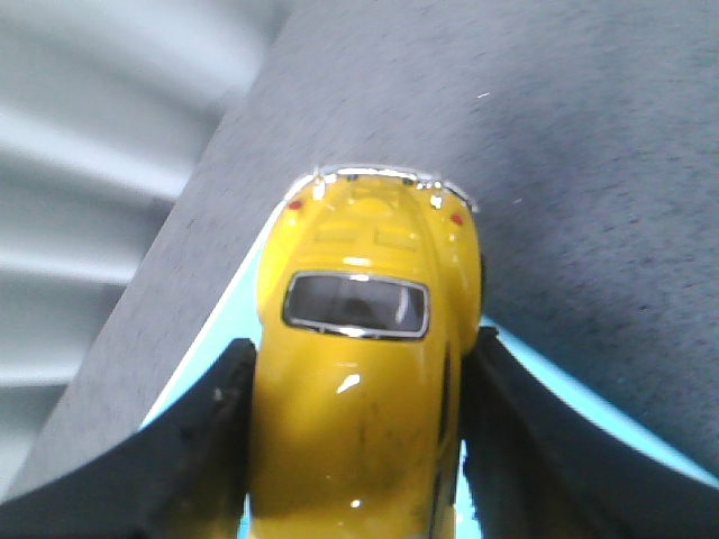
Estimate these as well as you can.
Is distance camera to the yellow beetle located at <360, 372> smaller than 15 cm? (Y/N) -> Y
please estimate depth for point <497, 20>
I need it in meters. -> Depth: 0.369 m.
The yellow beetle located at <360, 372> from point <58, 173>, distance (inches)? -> It's about 16.4 in.
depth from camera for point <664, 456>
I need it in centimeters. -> About 27.6 cm.
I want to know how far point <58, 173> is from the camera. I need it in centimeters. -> 42.9 cm or so.
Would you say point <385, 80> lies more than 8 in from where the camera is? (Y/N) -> Y
